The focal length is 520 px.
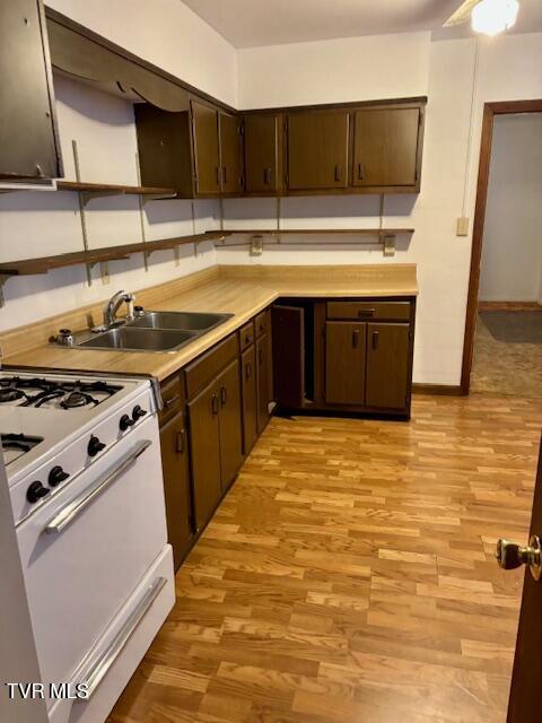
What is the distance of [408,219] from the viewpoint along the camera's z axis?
3.85 m

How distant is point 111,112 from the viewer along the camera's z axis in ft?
8.28

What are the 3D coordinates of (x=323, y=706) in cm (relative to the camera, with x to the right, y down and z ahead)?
(16, 104, 158)

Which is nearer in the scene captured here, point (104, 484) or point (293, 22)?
point (104, 484)

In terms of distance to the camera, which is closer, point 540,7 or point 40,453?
point 40,453

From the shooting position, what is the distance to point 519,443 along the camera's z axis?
10.7ft

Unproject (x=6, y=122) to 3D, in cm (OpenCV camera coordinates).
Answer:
(-68, -62, 136)

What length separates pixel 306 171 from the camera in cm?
358

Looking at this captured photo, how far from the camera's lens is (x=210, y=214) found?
3920mm

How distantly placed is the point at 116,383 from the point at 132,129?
64.1 inches

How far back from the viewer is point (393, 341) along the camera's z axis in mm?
3430

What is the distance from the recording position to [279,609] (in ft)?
6.46

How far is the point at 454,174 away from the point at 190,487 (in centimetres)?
291

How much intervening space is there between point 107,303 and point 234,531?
1.23 meters

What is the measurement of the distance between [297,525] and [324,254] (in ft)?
7.36

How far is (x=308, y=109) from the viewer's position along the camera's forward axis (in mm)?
3502

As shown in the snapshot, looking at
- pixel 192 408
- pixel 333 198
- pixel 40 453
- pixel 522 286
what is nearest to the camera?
pixel 40 453

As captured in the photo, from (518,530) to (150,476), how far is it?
5.65 feet

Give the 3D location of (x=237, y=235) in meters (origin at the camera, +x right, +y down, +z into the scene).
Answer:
(-0.26, -0.99, 4.11)

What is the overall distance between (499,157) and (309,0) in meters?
4.83

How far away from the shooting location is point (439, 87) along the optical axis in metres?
3.59

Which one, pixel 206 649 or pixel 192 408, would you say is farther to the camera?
pixel 192 408

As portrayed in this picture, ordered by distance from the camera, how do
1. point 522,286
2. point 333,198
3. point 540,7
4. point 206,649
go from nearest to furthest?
point 206,649 → point 540,7 → point 333,198 → point 522,286
